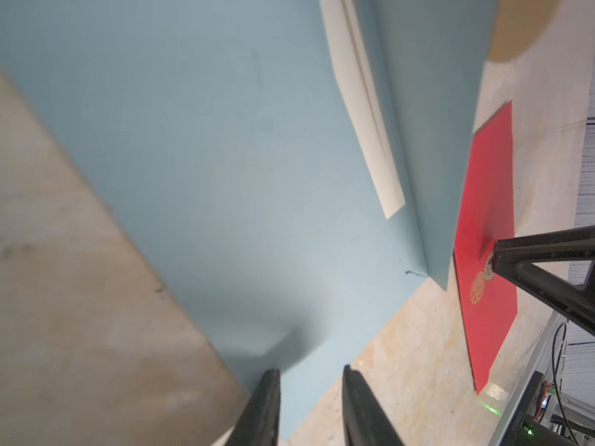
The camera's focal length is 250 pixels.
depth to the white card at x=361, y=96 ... 94 millimetres
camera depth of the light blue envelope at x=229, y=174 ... 73 millimetres
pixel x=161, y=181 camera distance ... 64 millimetres
